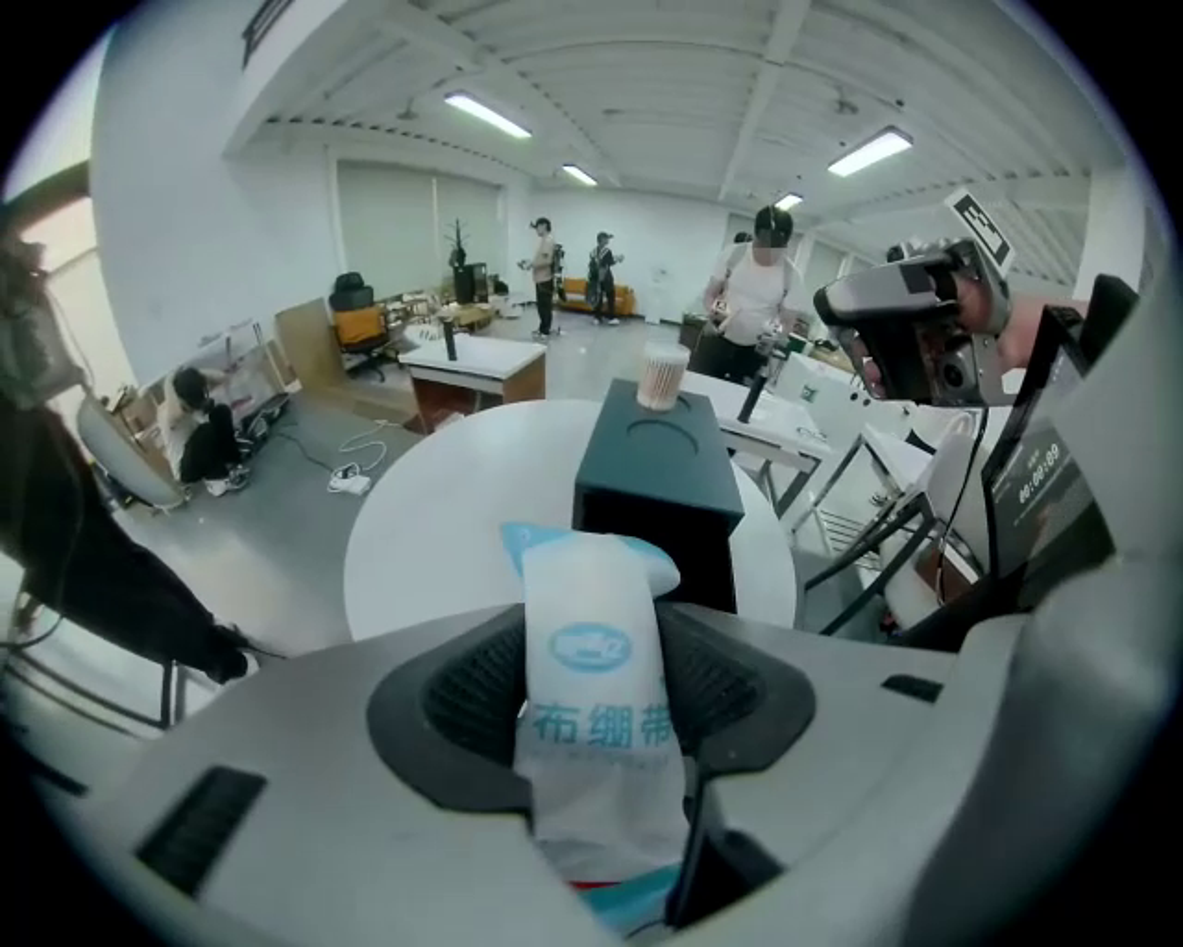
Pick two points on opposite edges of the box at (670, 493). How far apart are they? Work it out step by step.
Real size ≈ 15.2 cm
Edge pixels: (576, 475), (741, 508)
Size in the image = sqrt((741 - 576)^2 + (508 - 475)^2) = 168 px
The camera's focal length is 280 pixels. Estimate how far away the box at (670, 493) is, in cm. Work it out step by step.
Depth = focal length * real size / size in the image = 280 * 15.2 / 168 = 25.3 cm
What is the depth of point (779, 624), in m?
0.218
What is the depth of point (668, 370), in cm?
32.7
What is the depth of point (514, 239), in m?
4.984
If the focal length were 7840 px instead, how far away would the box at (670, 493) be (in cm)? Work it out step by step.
Depth = focal length * real size / size in the image = 7840 * 15.2 / 168 = 709.3 cm
